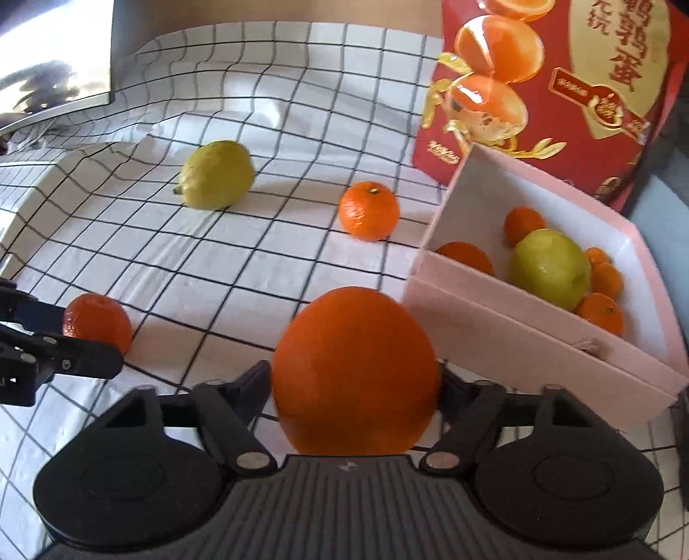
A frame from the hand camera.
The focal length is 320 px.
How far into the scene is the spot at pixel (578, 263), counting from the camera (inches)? ~6.9in
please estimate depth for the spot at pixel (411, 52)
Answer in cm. ~29.5cm
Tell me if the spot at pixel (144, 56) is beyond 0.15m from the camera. Yes
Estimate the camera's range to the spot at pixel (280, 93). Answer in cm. ~31.0cm
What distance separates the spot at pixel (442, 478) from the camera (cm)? ~5.1cm
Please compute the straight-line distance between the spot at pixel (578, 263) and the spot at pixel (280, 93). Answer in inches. ~13.3in
